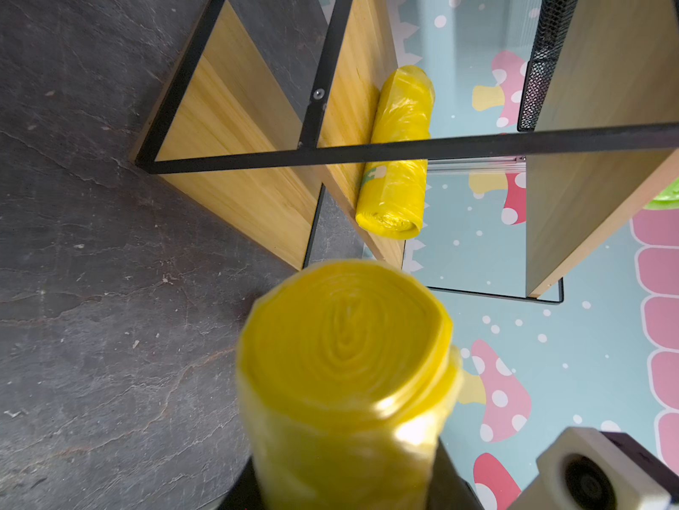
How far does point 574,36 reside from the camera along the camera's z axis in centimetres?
23.6

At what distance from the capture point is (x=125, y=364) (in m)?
0.246

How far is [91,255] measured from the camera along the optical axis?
0.218m

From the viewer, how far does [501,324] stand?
2.251 ft

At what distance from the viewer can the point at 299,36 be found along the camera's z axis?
0.442 m

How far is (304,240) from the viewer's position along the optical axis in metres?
0.482

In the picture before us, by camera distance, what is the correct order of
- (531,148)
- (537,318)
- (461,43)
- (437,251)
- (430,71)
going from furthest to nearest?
1. (437,251)
2. (537,318)
3. (430,71)
4. (461,43)
5. (531,148)

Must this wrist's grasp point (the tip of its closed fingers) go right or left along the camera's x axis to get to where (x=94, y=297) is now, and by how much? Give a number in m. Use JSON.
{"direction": "left", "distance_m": 0.189}

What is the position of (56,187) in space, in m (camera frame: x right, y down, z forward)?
(-0.192, -0.043, 0.197)

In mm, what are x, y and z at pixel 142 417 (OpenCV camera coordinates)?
(-177, 136, 263)

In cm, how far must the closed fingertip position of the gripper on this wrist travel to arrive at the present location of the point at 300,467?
3.9

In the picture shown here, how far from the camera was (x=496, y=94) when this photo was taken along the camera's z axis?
2.058 feet

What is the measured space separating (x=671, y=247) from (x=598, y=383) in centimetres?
33.3

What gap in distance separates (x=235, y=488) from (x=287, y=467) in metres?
0.011

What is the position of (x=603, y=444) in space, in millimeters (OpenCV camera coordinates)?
(121, 81, 129)

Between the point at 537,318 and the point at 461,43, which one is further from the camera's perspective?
the point at 537,318

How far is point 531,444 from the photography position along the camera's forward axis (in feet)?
1.962

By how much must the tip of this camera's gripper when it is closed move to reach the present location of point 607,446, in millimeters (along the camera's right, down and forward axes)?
(120, 33, 32)

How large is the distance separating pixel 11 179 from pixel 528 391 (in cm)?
83.2

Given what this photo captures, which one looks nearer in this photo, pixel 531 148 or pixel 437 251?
pixel 531 148

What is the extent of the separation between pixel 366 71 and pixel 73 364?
1.005 ft

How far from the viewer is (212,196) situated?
11.94 inches

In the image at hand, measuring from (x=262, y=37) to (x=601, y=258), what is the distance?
0.821 metres

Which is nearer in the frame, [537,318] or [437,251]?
[537,318]

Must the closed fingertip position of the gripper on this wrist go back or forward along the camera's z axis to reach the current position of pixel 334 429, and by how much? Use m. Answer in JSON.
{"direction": "back", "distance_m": 0.036}

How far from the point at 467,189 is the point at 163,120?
78.7 centimetres

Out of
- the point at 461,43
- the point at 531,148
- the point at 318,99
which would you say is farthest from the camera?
the point at 461,43
